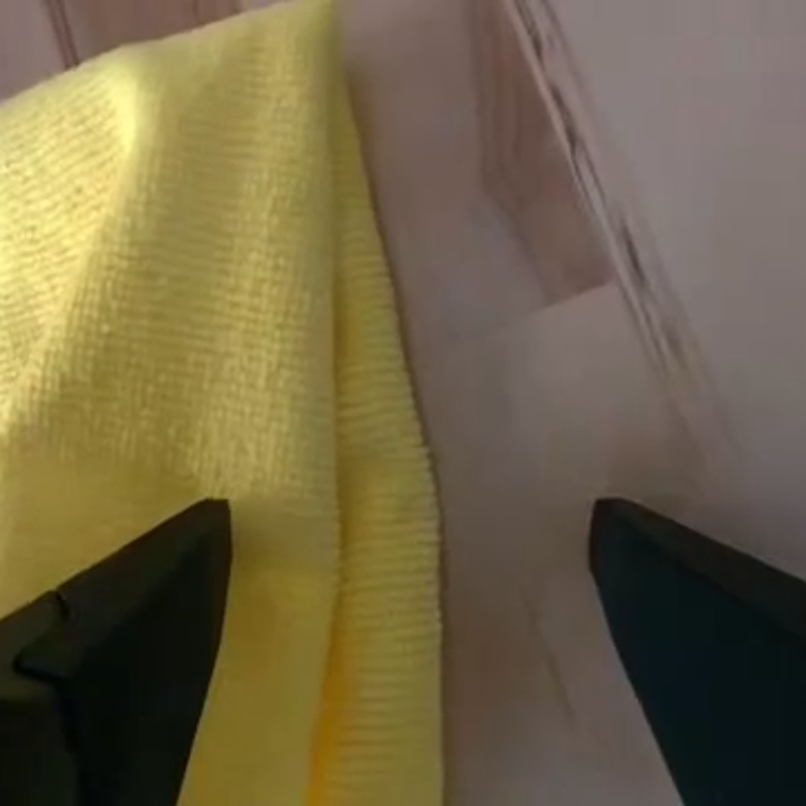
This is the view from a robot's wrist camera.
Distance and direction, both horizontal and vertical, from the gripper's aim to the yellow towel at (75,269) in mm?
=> 56 mm to the left / 36 mm up.
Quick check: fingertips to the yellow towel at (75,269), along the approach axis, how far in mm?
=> About 22 mm.
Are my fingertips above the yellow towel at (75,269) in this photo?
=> No.
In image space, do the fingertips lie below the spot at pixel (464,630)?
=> No.
